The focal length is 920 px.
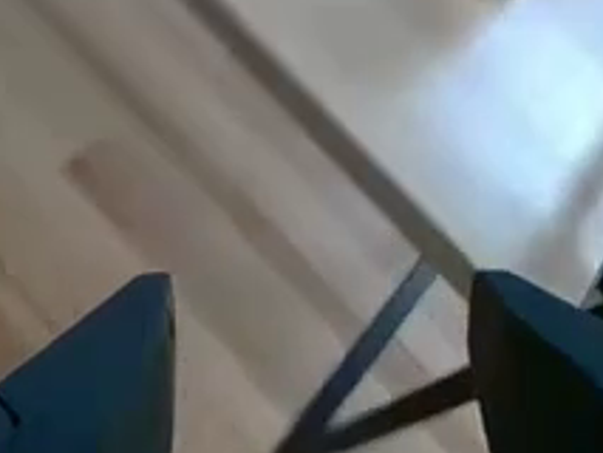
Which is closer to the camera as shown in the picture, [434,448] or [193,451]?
[193,451]

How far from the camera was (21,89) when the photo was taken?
0.363m

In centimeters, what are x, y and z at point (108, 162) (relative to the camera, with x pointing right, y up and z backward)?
(-7.9, 2.6, -37.1)

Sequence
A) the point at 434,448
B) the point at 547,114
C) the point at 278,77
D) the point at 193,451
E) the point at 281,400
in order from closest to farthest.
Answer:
the point at 278,77 → the point at 547,114 → the point at 193,451 → the point at 281,400 → the point at 434,448

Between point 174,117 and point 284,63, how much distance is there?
0.558ft

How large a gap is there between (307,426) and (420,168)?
0.511 ft

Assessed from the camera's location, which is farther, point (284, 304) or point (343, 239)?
point (343, 239)

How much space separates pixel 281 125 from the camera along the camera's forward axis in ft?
1.402

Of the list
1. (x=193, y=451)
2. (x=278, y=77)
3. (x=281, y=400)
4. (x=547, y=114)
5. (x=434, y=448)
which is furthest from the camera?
(x=434, y=448)

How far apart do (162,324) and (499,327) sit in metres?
0.035

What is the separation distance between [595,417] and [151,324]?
41 mm

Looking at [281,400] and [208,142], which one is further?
[208,142]

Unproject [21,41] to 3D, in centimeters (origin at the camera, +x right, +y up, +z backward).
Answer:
(-11.7, 7.7, -37.3)

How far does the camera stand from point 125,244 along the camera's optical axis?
35.9 cm

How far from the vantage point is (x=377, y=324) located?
406mm

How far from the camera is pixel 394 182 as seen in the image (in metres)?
0.238

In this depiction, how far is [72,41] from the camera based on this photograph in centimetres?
38.6

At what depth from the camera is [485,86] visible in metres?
0.273

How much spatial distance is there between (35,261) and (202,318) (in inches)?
2.71

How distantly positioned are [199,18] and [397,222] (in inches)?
2.95

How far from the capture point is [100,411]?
0.071 metres

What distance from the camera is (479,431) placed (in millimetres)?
410

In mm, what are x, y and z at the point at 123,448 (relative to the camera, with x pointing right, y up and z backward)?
(-15, -18, -77)
